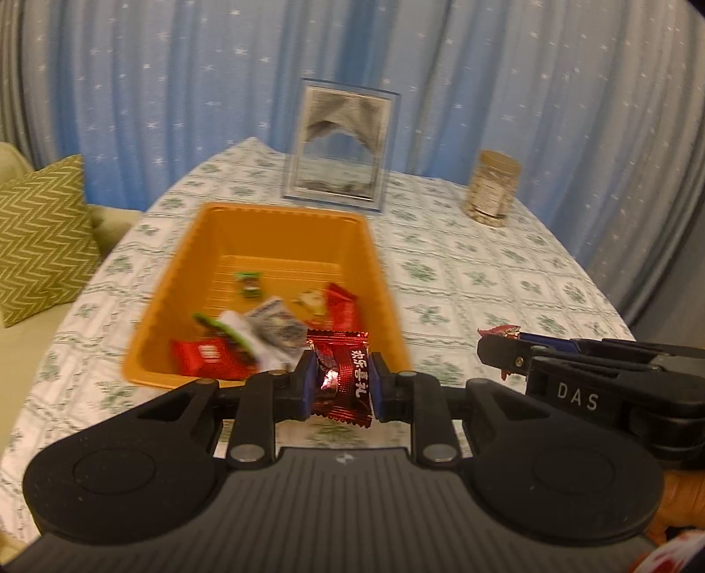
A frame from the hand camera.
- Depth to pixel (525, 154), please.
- 77.4 centimetres.
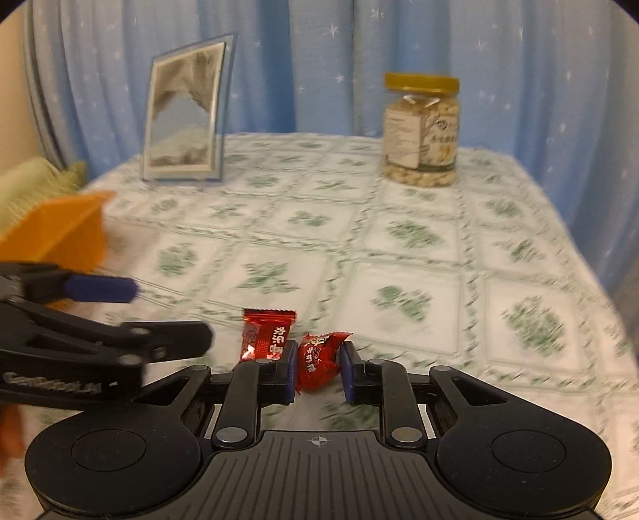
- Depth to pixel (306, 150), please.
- 47.1 centimetres.
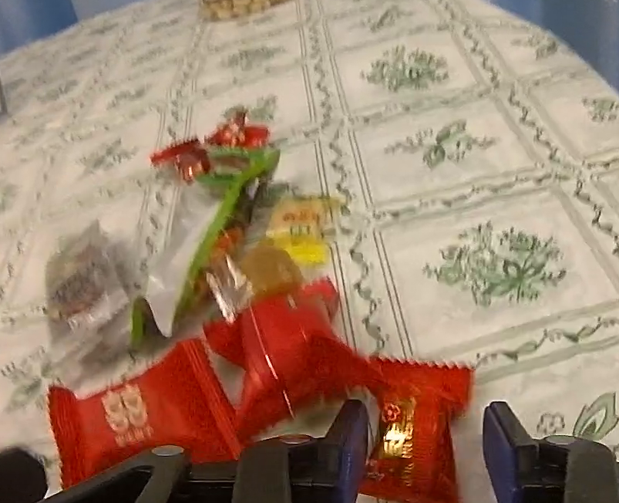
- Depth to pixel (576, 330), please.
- 18.2 centimetres.
